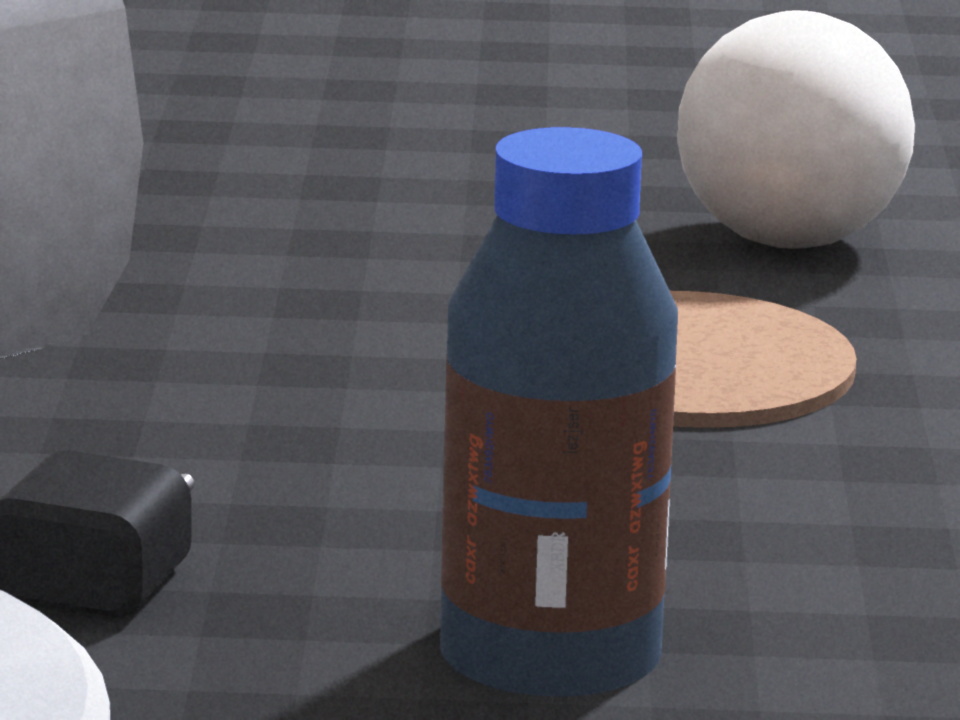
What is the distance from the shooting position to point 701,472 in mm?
868

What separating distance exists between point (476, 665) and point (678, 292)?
0.771 feet

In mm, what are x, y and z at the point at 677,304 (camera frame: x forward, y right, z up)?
(963, 53, 15)

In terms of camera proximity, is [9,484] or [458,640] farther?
[9,484]

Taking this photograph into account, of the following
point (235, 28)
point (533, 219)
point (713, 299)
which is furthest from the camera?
point (235, 28)

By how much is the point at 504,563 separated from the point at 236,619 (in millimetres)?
72

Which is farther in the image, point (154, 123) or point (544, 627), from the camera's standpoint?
point (154, 123)

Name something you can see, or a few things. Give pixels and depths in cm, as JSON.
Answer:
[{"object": "bottle", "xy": [558, 427], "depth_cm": 73.2}, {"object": "plug", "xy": [93, 532], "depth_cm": 77.6}]

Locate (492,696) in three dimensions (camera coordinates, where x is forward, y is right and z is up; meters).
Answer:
(0.754, 0.003, -0.071)

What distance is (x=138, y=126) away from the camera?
0.620 meters

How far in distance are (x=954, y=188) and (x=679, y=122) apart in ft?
0.357

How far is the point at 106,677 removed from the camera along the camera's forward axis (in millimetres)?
758

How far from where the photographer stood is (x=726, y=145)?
3.238 feet

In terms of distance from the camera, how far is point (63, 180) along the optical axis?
24.18 inches

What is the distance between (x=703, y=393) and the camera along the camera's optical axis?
0.904m

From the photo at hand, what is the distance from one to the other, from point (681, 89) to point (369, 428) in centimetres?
30.5

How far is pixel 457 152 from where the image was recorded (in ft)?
3.584

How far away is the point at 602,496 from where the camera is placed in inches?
29.11
